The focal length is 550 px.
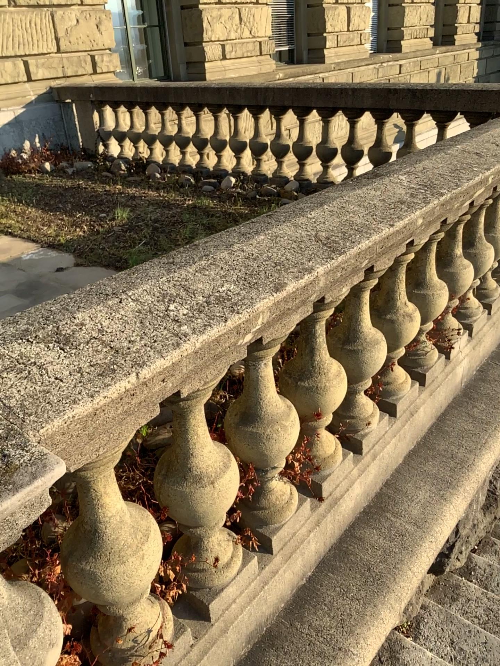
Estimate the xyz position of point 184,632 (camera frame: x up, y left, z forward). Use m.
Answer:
(-0.73, 0.15, 1.32)

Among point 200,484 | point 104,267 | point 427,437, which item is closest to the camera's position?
point 200,484

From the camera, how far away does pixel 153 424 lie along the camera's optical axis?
149 centimetres

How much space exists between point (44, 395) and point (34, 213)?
4.03m

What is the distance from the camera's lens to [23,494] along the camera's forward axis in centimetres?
62

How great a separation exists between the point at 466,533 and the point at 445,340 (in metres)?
1.22

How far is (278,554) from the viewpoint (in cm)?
157

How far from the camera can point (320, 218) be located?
1.33 meters

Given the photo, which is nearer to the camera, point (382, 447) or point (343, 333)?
point (343, 333)

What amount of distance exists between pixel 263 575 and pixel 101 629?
48cm

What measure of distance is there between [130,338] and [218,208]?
134 inches

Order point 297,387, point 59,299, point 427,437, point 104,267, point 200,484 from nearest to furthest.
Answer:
1. point 59,299
2. point 200,484
3. point 297,387
4. point 427,437
5. point 104,267

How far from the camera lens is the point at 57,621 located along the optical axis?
40.5 inches

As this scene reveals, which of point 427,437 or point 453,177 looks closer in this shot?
point 453,177

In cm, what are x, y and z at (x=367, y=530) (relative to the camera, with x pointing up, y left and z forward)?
(-68, -39, 183)

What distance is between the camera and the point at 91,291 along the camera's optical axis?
100 centimetres

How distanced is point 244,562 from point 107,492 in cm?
57

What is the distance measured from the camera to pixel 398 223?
142cm

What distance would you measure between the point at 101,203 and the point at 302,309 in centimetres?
364

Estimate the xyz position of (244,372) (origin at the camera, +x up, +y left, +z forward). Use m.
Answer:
(-0.12, 0.01, 1.40)

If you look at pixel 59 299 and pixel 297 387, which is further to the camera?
pixel 297 387

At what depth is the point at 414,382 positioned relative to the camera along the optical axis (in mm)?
2186

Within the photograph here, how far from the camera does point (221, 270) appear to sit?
3.65 ft
